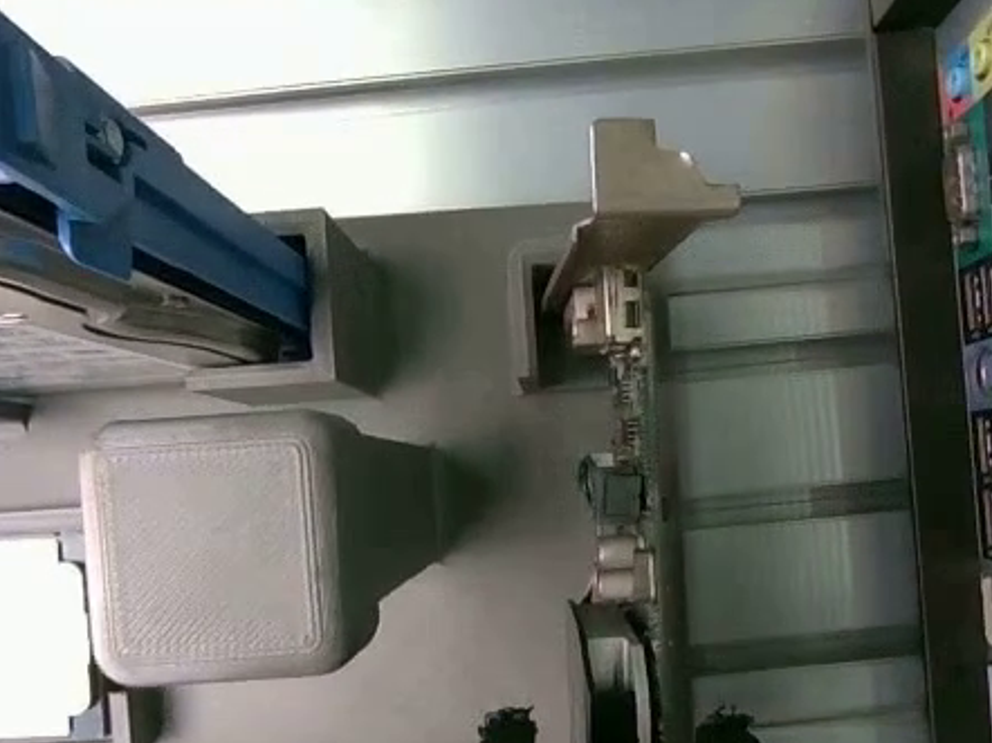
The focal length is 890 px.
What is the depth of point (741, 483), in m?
0.236
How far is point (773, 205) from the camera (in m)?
0.233
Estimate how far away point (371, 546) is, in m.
0.114
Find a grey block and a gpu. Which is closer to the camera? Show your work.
Grey block: at (223, 544), depth ~ 9.2 cm
Gpu: at (627, 589), depth ~ 16.6 cm
Depths: 9.2 < 16.6
Closer: grey block
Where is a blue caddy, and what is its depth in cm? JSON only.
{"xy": [54, 162], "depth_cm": 9.4}
